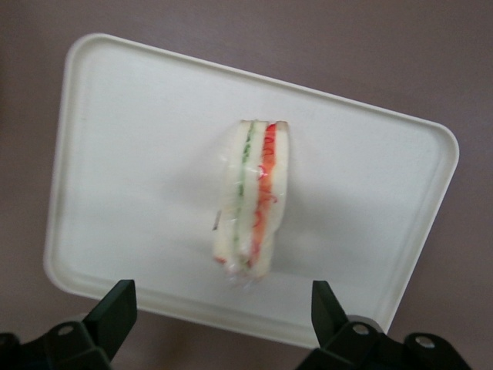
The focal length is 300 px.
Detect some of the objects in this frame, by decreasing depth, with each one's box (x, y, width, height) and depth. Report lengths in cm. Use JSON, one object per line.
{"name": "white plastic tray", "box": [45, 34, 413, 313], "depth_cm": 29.5}
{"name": "wrapped sandwich", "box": [213, 120, 75, 160], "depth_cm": 24.0}

